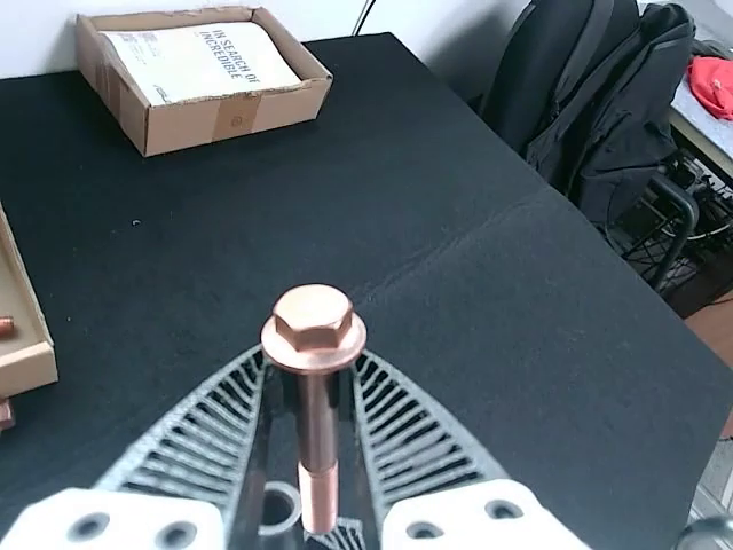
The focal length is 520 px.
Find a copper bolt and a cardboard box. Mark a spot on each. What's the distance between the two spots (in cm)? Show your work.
Copper bolt: at (314, 335), depth ≈ 10.9 cm
Cardboard box: at (164, 128), depth ≈ 37.6 cm
Difference across the image ≈ 17.2 cm
Depth difference = 37.6 - 10.9 = 26.7 cm
Total distance = √(difference across the image² + depth difference²) = √(17.2² + 26.7²) = 31.8 cm
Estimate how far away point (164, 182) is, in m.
0.386
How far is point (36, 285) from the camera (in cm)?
30.5
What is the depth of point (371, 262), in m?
0.425
